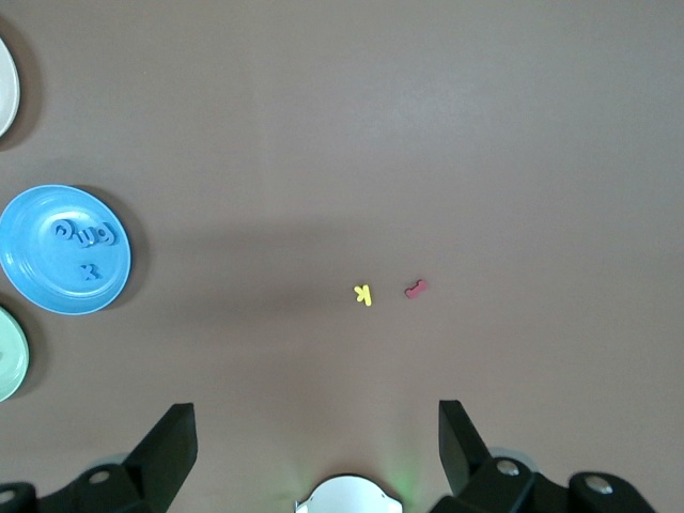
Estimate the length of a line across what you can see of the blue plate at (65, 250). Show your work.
Physical span ≈ 19.6 cm
Opposite edges: (65, 186), (65, 313)
Span in the image = 313 - 186 = 127 px
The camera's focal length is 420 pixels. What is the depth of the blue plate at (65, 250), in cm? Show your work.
Distance = focal length * physical span / span in the image = 420 * 19.6 / 127 = 64.8 cm
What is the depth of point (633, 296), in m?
0.636
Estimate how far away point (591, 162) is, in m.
0.592
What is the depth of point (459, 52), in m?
0.561
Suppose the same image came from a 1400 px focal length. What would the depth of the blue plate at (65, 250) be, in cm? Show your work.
Distance = focal length * physical span / span in the image = 1400 * 19.6 / 127 = 216.1 cm
